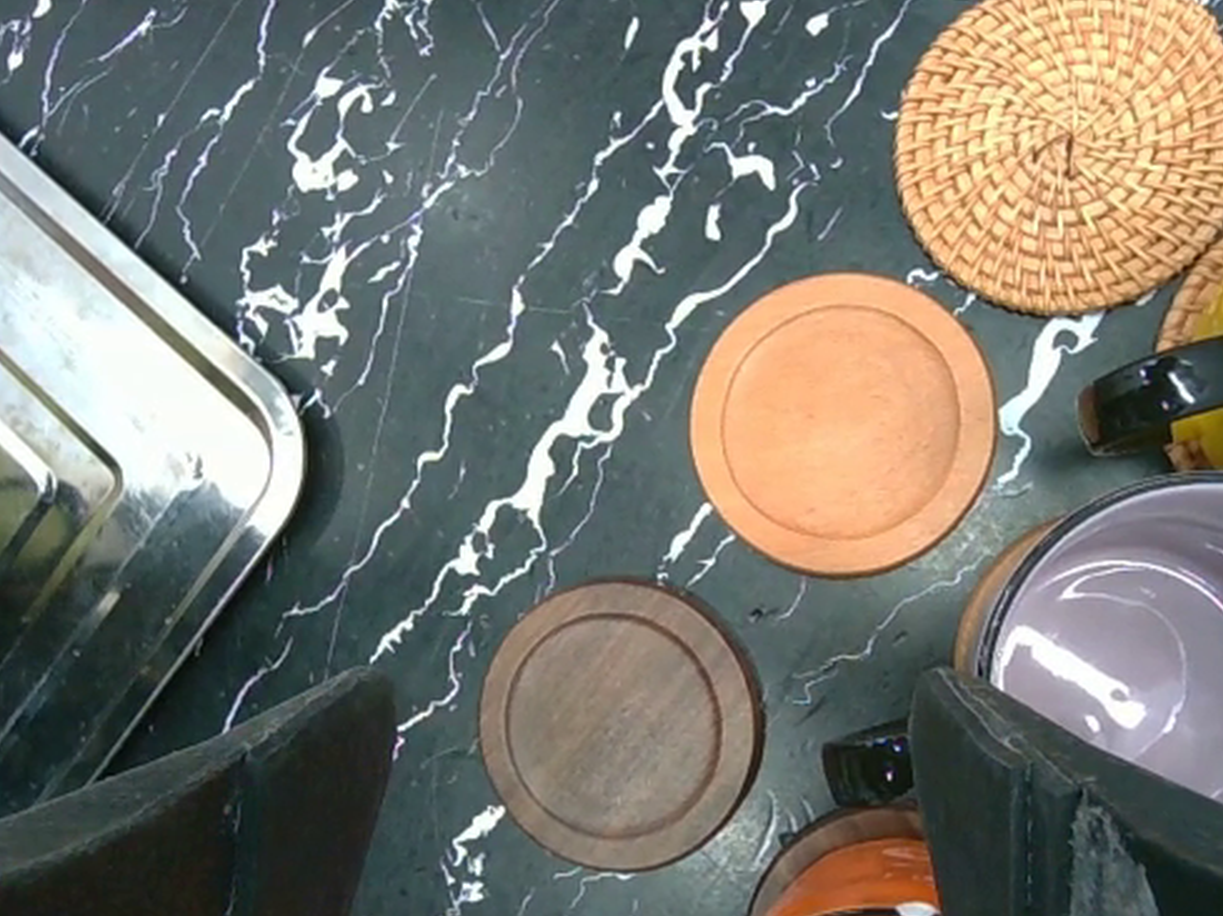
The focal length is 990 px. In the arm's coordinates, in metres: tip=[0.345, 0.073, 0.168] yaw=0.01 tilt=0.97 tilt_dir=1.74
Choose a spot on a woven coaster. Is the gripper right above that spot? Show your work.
Woven coaster: pixel (1071, 121)
Where the gripper would land: (780, 663)
Offset right in the picture ~ 0.088 m
Offset up in the picture ~ 0.154 m
Picture right, in the arm's axes = (cos(yaw), sin(yaw)) = (cos(0.01), sin(0.01)) = (1.000, 0.010)
Picture up, in the arm's axes = (-sin(yaw), cos(yaw)) = (-0.010, 1.000)
Move = offset right * picture right + offset up * picture up = 0.088 * (1.000, 0.010) + 0.154 * (-0.010, 1.000) = (0.086, 0.155) m
New position = tip + move = (0.345, 0.073) + (0.086, 0.155) = (0.431, 0.228) m
Distance to move = sqrt(0.086**2 + 0.155**2) = 0.177 m
Lined up (within 0.02 m)? 0.177 >= 0.02, so no
